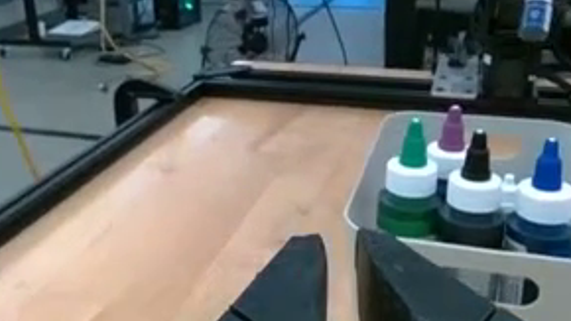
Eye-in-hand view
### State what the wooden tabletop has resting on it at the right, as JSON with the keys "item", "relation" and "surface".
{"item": "light grey container", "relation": "on", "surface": "wooden tabletop"}

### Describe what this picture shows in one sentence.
Dark gripper fingers point over a wooden tabletop with a black frame, where a light grey bin at the right holds bottles with green, purple, black and blue pointed caps, with a workshop-like room in the background.

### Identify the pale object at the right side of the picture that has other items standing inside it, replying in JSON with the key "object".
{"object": "plastic bin"}

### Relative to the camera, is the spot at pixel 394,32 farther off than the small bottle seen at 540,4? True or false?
true

